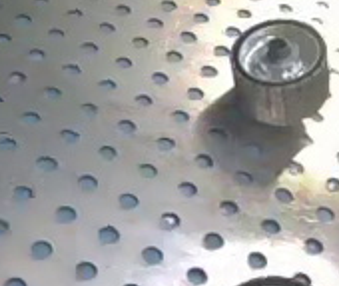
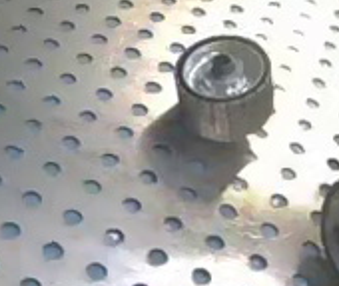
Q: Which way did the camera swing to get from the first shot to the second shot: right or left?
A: Right.
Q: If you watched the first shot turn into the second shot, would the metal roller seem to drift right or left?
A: Left.
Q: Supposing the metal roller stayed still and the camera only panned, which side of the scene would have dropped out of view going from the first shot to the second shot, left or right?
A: Left.
